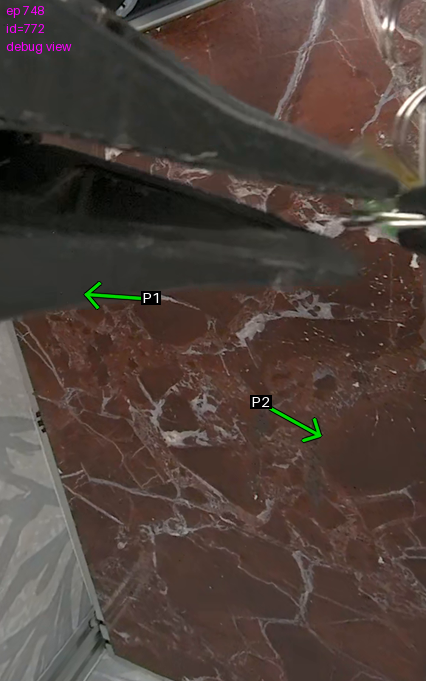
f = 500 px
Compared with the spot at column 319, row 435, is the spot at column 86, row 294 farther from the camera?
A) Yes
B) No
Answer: B
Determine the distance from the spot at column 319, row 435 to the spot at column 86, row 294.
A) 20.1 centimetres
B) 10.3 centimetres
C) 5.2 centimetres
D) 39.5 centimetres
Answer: D
